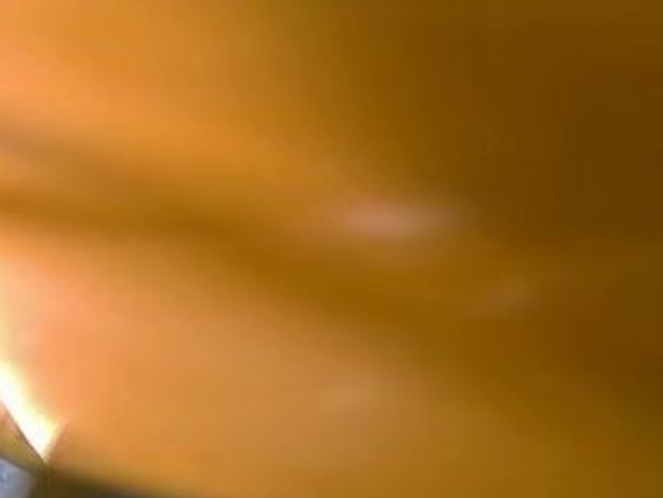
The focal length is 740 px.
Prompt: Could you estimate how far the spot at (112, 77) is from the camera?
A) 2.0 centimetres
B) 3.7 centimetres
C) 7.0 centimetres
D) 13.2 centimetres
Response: C)

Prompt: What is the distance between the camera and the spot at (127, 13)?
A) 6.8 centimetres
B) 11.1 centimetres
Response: A)

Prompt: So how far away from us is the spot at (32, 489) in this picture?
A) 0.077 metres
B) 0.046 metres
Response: A)

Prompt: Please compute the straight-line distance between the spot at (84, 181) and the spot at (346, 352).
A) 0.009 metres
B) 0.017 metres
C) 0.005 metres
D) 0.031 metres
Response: D)

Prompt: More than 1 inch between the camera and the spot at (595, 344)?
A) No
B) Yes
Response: B)

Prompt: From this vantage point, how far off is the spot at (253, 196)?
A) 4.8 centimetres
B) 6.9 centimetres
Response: B)

